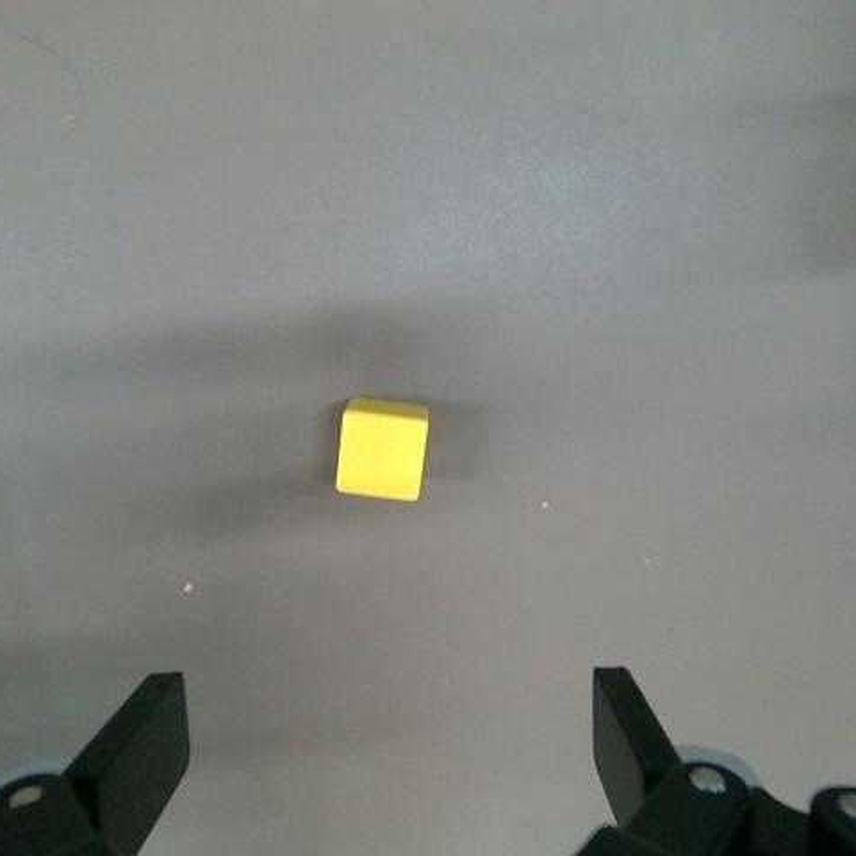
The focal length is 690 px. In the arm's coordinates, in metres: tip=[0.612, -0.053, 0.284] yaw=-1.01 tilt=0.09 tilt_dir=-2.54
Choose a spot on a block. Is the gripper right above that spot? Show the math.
Block: pixel (382, 432)
Spot straight below the gripper: (411, 449)
Offset right in the picture ≈ -0.016 m
Offset up in the picture ≈ 0.010 m
Picture right, in the arm's axes = (cos(yaw), sin(yaw)) = (cos(-1.01), sin(-1.01)) = (0.532, -0.847)
Picture up, in the arm's axes = (-sin(yaw), cos(yaw)) = (0.847, 0.532)
Move = offset right · picture right + offset up · picture up = -0.016 · (0.532, -0.847) + 0.010 · (0.847, 0.532) = (0.000, 0.019) m
New position = tip + move = (0.612, -0.053) + (0.000, 0.019) = (0.612, -0.034) m
Length of the move = √(0.000² + 0.019²) = 0.019 m
Lined up (within 0.02 m)? 0.019 < 0.02, so yes
